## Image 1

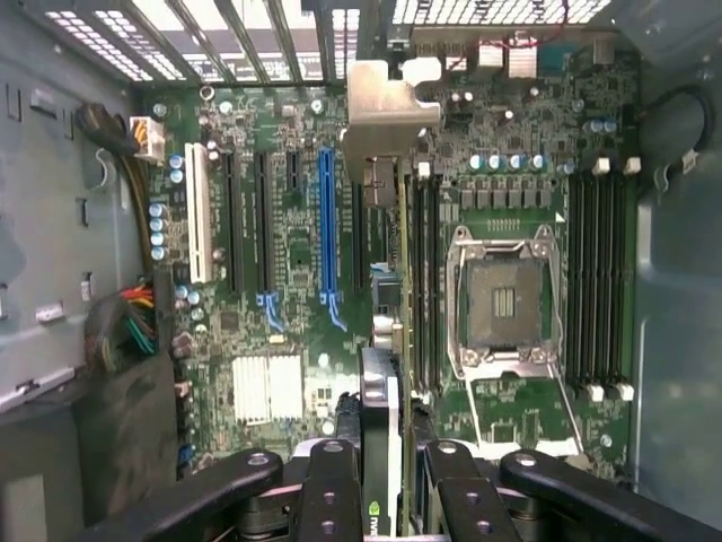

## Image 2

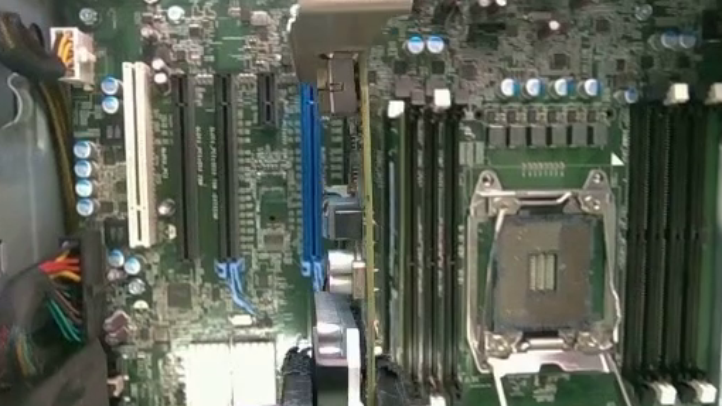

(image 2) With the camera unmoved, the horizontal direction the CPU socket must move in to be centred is left.
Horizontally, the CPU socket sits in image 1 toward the right.
